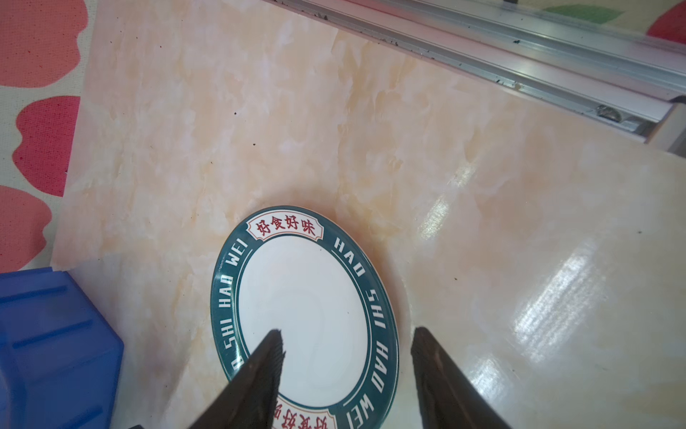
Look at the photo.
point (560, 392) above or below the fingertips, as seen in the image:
below
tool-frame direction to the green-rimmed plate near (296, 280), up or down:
down
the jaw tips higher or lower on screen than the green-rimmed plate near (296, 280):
lower
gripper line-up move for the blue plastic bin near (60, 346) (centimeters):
left 36 and down 20
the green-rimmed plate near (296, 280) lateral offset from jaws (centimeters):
left 4
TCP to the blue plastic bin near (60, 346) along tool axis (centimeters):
14
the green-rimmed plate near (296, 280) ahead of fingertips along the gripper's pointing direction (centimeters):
9
